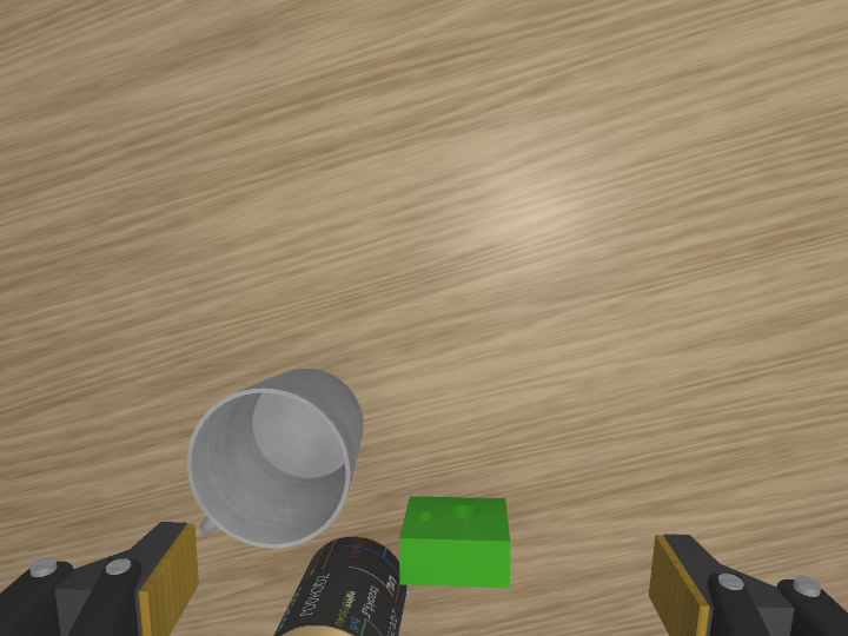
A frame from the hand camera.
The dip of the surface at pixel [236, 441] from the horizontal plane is 84°.
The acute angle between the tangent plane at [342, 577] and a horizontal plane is 90°.
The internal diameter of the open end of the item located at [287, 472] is 0.090 m.
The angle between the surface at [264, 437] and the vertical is 90°.
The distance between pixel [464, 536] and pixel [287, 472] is 0.136 m.
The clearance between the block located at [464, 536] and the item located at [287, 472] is 0.043 m.
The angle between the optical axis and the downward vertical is 9°.
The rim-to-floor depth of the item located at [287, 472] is 0.079 m.
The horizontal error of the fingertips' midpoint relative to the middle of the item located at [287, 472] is 0.121 m.
